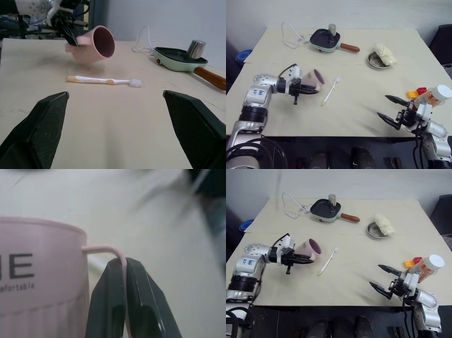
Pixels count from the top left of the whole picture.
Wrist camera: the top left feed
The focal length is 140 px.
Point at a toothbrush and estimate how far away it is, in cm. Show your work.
Position in the image: (104, 81)
Opposite edges: (66, 79), (142, 83)
Size in pixels = √((142 - 66)² + (83 - 79)²) = 76 px
Actual size ≈ 18.8 cm
Depth = focal length · actual size / size in pixels = 140 · 18.8 / 76 = 34.6 cm
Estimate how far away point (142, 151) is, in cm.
18.3
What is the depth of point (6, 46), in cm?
51.3
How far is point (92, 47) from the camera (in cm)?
31.4
